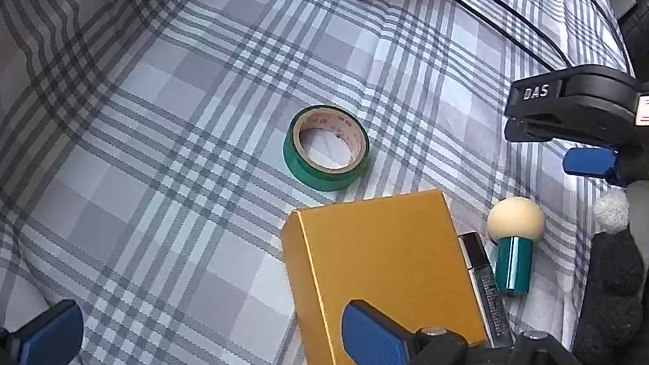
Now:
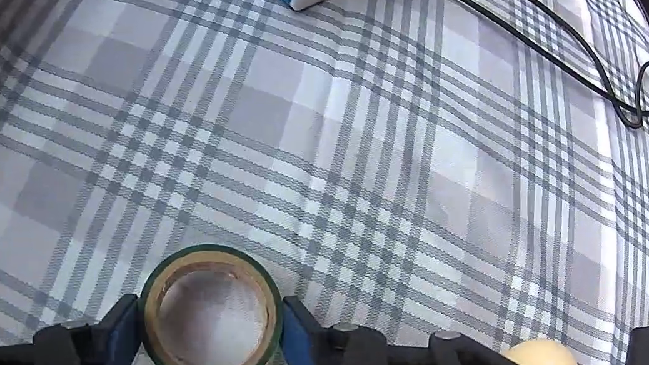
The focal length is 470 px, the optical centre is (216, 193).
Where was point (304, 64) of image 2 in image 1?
[361, 28]
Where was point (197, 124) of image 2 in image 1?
[296, 48]
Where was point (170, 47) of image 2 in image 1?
[278, 5]
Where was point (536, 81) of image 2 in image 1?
[517, 65]
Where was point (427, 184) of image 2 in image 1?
[438, 105]
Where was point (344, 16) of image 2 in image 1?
[388, 7]
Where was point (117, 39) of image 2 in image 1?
out of view
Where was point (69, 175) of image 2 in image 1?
[212, 62]
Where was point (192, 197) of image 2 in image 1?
[292, 85]
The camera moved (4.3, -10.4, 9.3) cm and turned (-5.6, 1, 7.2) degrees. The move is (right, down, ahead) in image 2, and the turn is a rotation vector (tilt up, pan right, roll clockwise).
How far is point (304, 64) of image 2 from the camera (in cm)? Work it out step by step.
Match in image 1: (361, 28)
Lens distortion: too large to triangulate
Depth by eye ≈ 21.8 cm
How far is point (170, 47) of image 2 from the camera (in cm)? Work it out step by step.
Match in image 1: (278, 5)
Lens distortion: too large to triangulate
Depth by eye ≈ 21.9 cm
